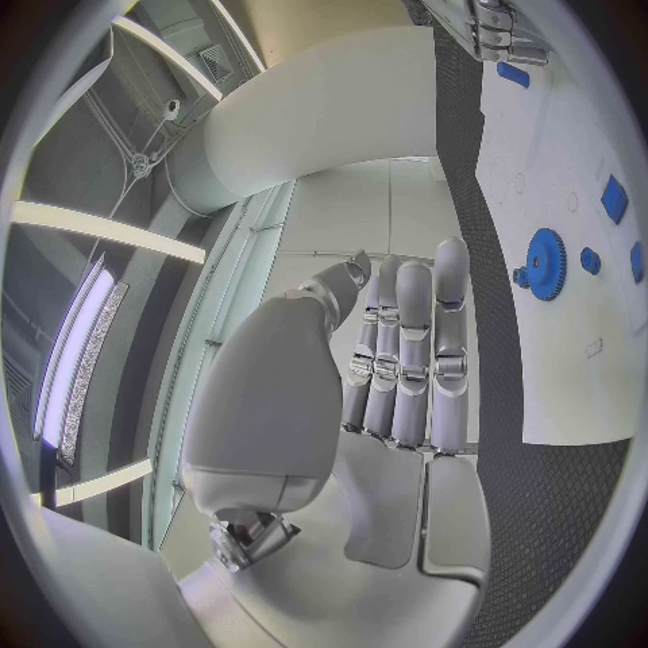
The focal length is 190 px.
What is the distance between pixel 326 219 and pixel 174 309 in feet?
5.044

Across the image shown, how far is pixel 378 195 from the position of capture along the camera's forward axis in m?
1.281

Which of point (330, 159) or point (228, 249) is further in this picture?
point (228, 249)

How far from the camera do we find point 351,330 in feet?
3.373

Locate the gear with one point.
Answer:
(543,258)

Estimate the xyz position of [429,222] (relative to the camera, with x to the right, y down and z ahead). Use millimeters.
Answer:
(713, -579, 1085)

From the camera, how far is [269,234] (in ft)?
5.978

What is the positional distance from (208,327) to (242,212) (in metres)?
1.073

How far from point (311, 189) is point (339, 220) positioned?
1.637 ft

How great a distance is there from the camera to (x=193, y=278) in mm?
1417

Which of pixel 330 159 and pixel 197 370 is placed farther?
pixel 197 370

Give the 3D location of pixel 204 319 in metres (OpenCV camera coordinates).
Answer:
(-1.215, -0.056, 1.595)

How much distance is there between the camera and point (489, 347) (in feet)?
0.871

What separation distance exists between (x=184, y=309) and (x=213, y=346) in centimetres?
41.7

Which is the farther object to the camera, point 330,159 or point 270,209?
point 270,209

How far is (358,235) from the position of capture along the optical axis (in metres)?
1.254

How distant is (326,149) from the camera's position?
970mm

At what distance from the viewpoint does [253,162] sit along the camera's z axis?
1.128 metres
